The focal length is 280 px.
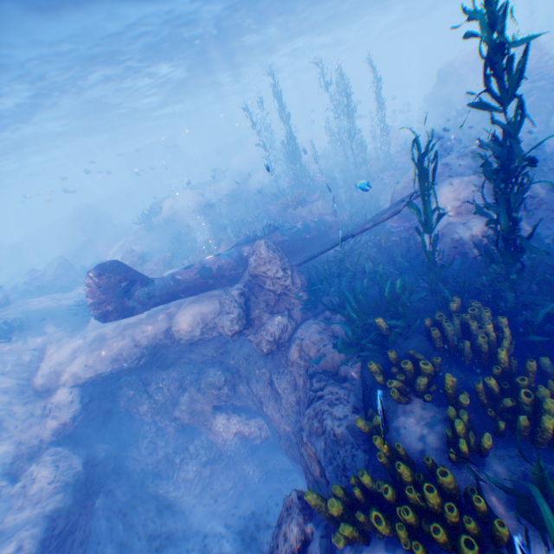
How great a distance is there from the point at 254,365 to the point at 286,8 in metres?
25.7

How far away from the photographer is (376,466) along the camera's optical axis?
4.20 m

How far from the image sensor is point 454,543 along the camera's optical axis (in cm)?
292

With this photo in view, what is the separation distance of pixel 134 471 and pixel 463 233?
1452cm

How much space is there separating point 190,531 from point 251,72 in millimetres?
43740

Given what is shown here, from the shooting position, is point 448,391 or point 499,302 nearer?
point 448,391

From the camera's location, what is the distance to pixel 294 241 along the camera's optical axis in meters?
12.2

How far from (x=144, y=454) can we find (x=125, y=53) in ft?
75.1

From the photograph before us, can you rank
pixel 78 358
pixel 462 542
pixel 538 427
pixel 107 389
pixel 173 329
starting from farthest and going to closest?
pixel 107 389 > pixel 78 358 > pixel 173 329 > pixel 538 427 > pixel 462 542

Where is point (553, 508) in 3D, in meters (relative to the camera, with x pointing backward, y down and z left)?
(-3.08, 2.57, -3.07)

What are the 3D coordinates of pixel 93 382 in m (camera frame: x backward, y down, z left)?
(-10.56, 4.01, 6.98)

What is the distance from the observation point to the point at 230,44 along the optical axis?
76.6 feet

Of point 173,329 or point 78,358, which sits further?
point 78,358

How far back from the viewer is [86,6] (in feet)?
40.4

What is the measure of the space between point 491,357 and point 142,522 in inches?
539

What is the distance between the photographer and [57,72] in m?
16.8

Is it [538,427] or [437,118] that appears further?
[437,118]

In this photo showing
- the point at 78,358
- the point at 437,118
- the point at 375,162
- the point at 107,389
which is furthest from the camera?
the point at 437,118

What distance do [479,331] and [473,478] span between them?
7.68ft

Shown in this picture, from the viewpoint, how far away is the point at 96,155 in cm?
4972

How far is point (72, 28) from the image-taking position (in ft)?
43.8

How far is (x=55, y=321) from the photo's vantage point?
13.9 metres

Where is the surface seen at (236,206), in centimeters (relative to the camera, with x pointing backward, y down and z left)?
(-2712, -691, 394)
